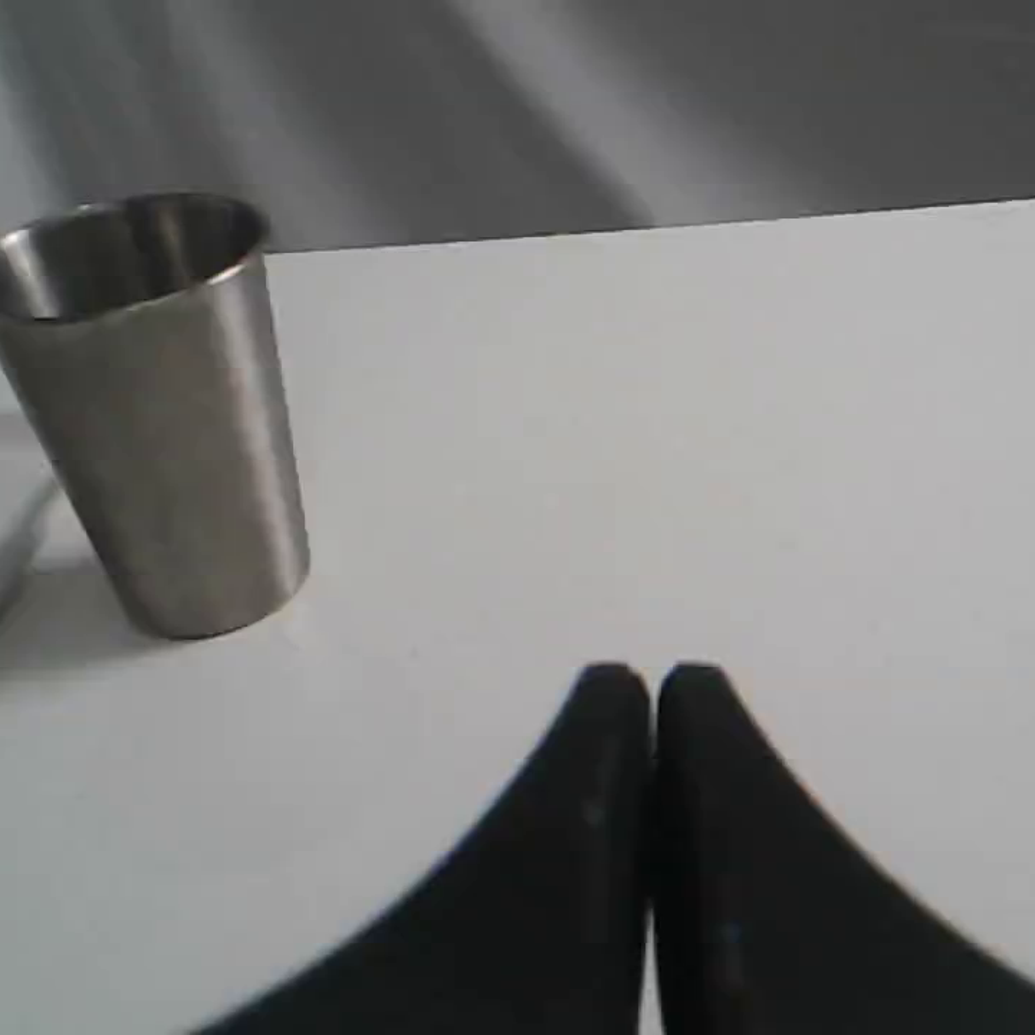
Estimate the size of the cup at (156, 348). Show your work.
Physical size ≈ 13.9 cm
Endpoints: (78, 209), (294, 591)
Apparent size = √((294 - 78)² + (591 - 209)²) = 439 px
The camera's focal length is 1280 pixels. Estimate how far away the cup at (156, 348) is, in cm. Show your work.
Depth = focal length · physical size / apparent size = 1280 · 13.9 / 439 = 40.5 cm
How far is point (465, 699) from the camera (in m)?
0.390
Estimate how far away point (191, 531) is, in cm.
39.7
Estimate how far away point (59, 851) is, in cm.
34.4
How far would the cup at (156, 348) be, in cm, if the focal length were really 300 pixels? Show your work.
Depth = focal length · physical size / apparent size = 300 · 13.9 / 439 = 9.5 cm
